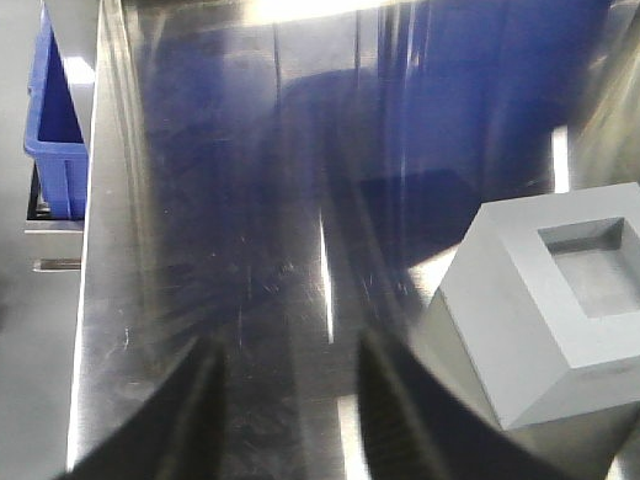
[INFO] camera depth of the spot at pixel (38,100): 0.84 m.
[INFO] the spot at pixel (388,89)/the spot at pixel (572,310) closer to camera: The spot at pixel (572,310).
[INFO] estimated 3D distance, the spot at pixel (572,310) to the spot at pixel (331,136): 0.22 m.
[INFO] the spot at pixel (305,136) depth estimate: 0.43 m.
